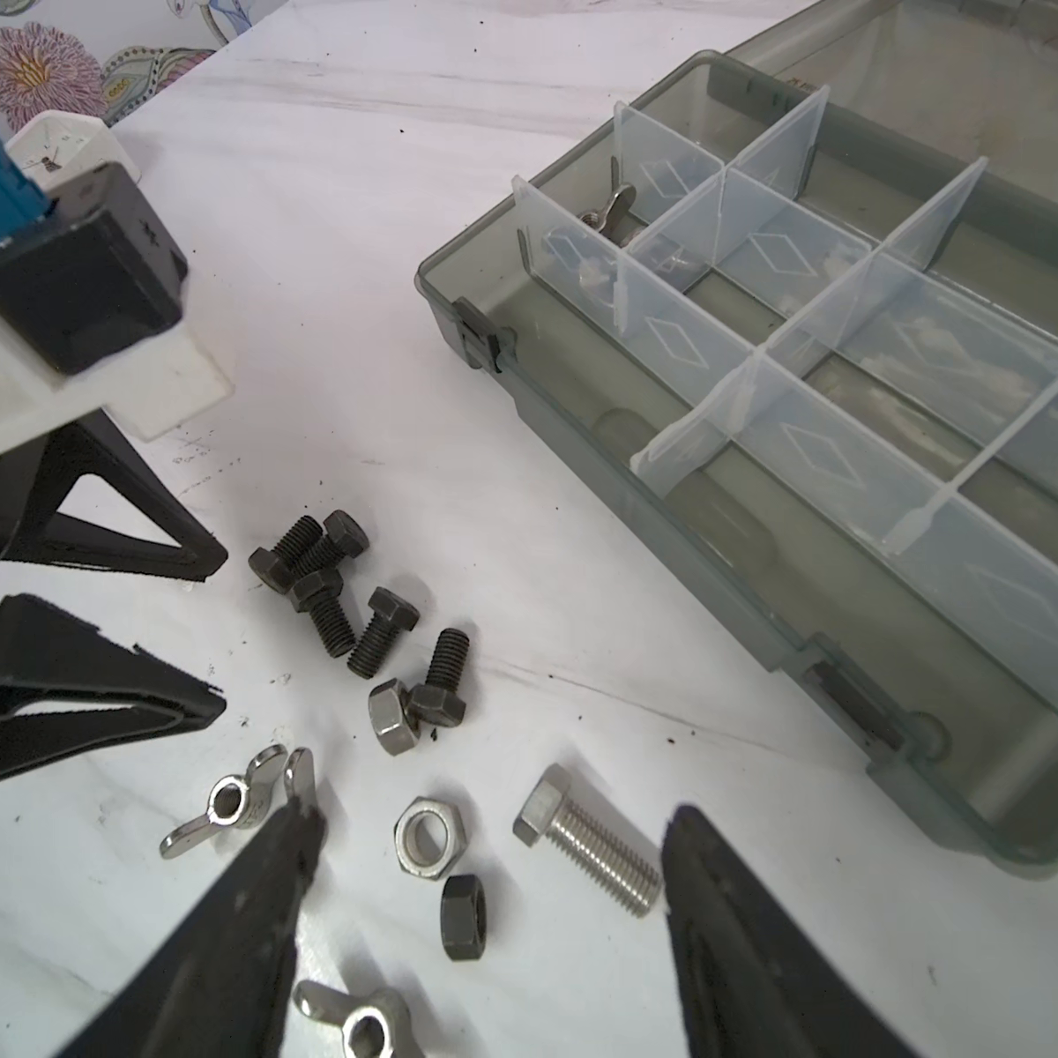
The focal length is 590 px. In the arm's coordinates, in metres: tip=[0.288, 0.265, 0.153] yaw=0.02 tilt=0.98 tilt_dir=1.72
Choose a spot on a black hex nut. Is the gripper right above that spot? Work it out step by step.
Black hex nut: pixel (463, 890)
Where the gripper would land: (547, 838)
Offset right in the image: about -0.030 m
Offset up in the image: about -0.014 m
Image right, in the arm's axes = (cos(yaw), sin(yaw)) = (cos(0.02), sin(0.02)) = (1.000, 0.020)
Image up, in the arm's axes = (-sin(yaw), cos(yaw)) = (-0.020, 1.000)
Move = offset right * image right + offset up * image up = -0.030 * (1.000, 0.020) + (-0.014) * (-0.020, 1.000) = (-0.030, -0.015) m
Goal = tip + move = (0.288, 0.265) + (-0.030, -0.015) = (0.258, 0.250) m
Distance to move = sqrt((-0.030)^2 + (-0.015)^2) = 0.034 m
Lined up (within 0.02 m)? 0.034 >= 0.02, so no
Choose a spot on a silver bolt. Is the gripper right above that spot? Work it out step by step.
Silver bolt: pixel (551, 813)
Where the gripper would land: (547, 838)
Offset right in the image: about 0.002 m
Offset up in the image: about 0.007 m
Image right, in the arm's axes = (cos(yaw), sin(yaw)) = (cos(0.02), sin(0.02)) = (1.000, 0.020)
Image up, in the arm's axes = (-sin(yaw), cos(yaw)) = (-0.020, 1.000)
Move = offset right * image right + offset up * image up = 0.002 * (1.000, 0.020) + 0.007 * (-0.020, 1.000) = (0.002, 0.007) m
Goal = tip + move = (0.288, 0.265) + (0.002, 0.007) = (0.290, 0.272) m
Distance to move = sqrt(0.002^2 + 0.007^2) = 0.007 m
Lined up (within 0.02 m)? 0.007 < 0.02, so yes
